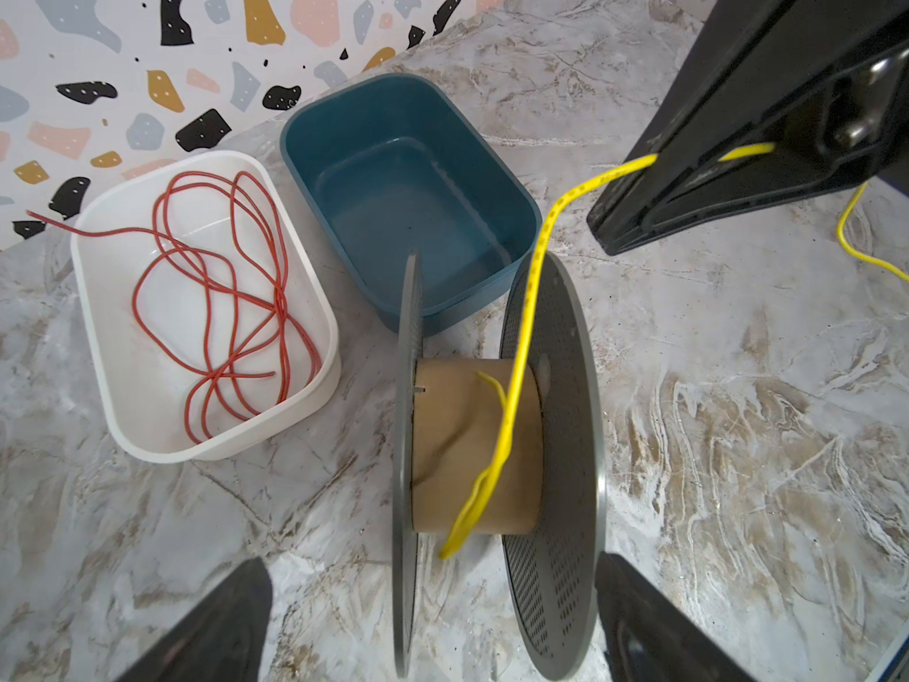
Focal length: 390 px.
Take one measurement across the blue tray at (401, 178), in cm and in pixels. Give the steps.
True size ~ 16.9 cm
Edges: (333, 242), (490, 148)
Apparent size = sqrt((490 - 333)**2 + (242 - 148)**2) = 183 px
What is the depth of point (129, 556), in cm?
28.9
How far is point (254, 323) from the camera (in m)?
0.35
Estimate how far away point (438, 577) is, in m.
0.28
